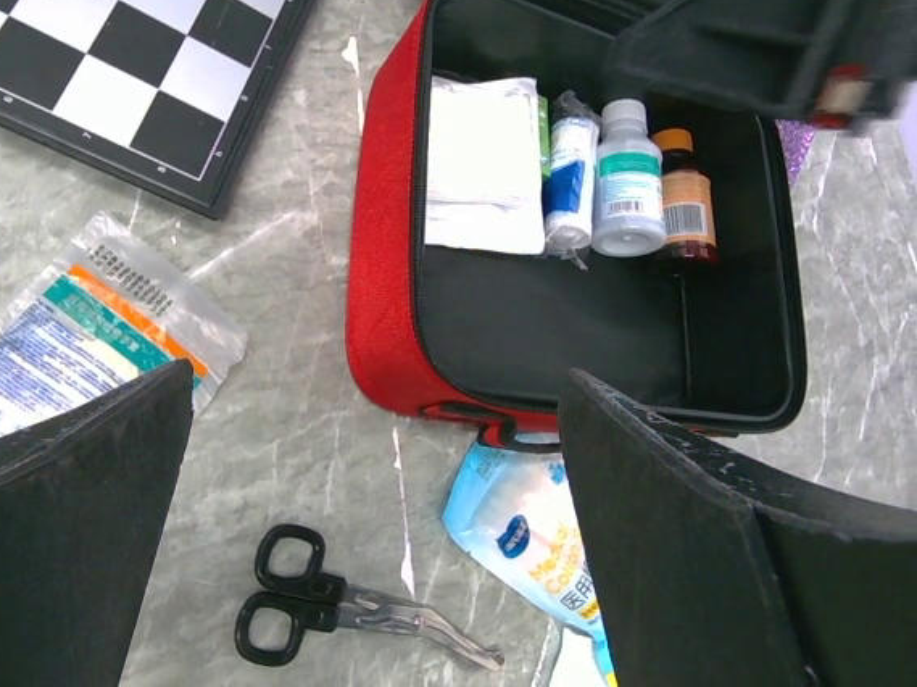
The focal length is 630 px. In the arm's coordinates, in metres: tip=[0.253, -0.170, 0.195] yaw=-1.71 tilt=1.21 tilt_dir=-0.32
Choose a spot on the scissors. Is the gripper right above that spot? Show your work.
Scissors: pixel (316, 599)
Going straight down, the gripper lands at: (227, 434)
Error right in the image ≈ 0.049 m
Error up in the image ≈ -0.076 m
Image right, in the arm's axes = (cos(yaw), sin(yaw)) = (cos(-1.71), sin(-1.71)) = (-0.139, -0.990)
Image up, in the arm's axes = (-sin(yaw), cos(yaw)) = (0.990, -0.139)
Move = error right × image right + error up × image up = 0.049 × (-0.139, -0.990) + (-0.076) × (0.990, -0.139) = (-0.082, -0.038) m
New position = tip + move = (0.253, -0.170) + (-0.082, -0.038) = (0.171, -0.208) m
Length of the move = √((-0.082)² + (-0.038)²) = 0.090 m
Lined up (within 0.02 m)? 0.090 ≥ 0.02, so no
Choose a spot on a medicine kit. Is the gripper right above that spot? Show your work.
Medicine kit: pixel (463, 336)
Going straight down, the gripper lands at: (227, 434)
Error right in the image ≈ 0.128 m
Error up in the image ≈ 0.062 m
Image right, in the arm's axes = (cos(yaw), sin(yaw)) = (cos(-1.71), sin(-1.71)) = (-0.139, -0.990)
Image up, in the arm's axes = (-sin(yaw), cos(yaw)) = (0.990, -0.139)
Move = error right × image right + error up × image up = 0.128 × (-0.139, -0.990) + 0.062 × (0.990, -0.139) = (0.044, -0.135) m
New position = tip + move = (0.253, -0.170) + (0.044, -0.135) = (0.297, -0.305) m
Length of the move = √(0.044² + (-0.135)²) = 0.142 m
Lined up (within 0.02 m)? 0.142 ≥ 0.02, so no
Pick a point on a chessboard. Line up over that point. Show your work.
Chessboard: pixel (123, 37)
Going straight down, the gripper lands at: (227, 434)
Error right in the image ≈ -0.073 m
Error up in the image ≈ 0.186 m
Image right, in the arm's axes = (cos(yaw), sin(yaw)) = (cos(-1.71), sin(-1.71)) = (-0.139, -0.990)
Image up, in the arm's axes = (-sin(yaw), cos(yaw)) = (0.990, -0.139)
Move = error right × image right + error up × image up = -0.073 × (-0.139, -0.990) + 0.186 × (0.990, -0.139) = (0.194, 0.046) m
New position = tip + move = (0.253, -0.170) + (0.194, 0.046) = (0.447, -0.124) m
Length of the move = √(0.194² + 0.046²) = 0.199 m
Lined up already (within 0.02 m)? 0.199 ≥ 0.02, so no
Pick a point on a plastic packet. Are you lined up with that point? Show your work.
Plastic packet: pixel (108, 312)
Going straight down, the gripper lands at: (227, 434)
Error right in the image ≈ -0.061 m
Error up in the image ≈ 0.053 m
Image right, in the arm's axes = (cos(yaw), sin(yaw)) = (cos(-1.71), sin(-1.71)) = (-0.139, -0.990)
Image up, in the arm's axes = (-sin(yaw), cos(yaw)) = (0.990, -0.139)
Move = error right × image right + error up × image up = -0.061 × (-0.139, -0.990) + 0.053 × (0.990, -0.139) = (0.061, 0.053) m
New position = tip + move = (0.253, -0.170) + (0.061, 0.053) = (0.314, -0.117) m
Length of the move = √(0.061² + 0.053²) = 0.081 m
Lined up (within 0.02 m)? 0.081 ≥ 0.02, so no
